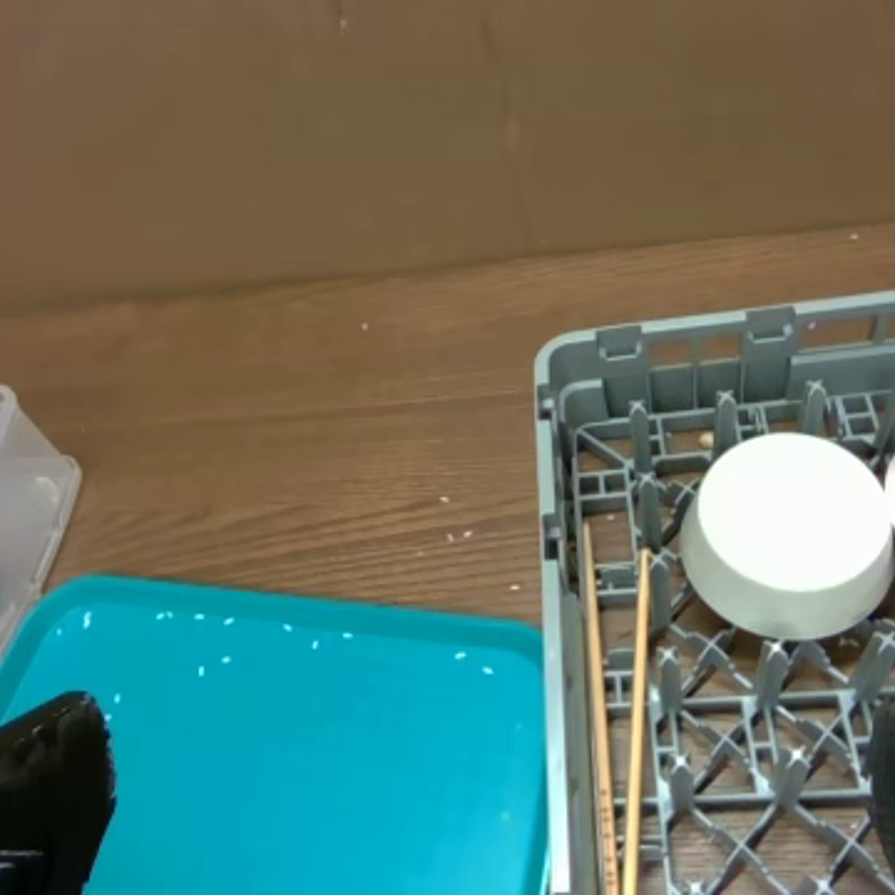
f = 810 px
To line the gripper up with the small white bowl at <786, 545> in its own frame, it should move 15.3cm right and 15.2cm down.
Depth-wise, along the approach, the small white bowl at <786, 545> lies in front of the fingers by 29.0cm.
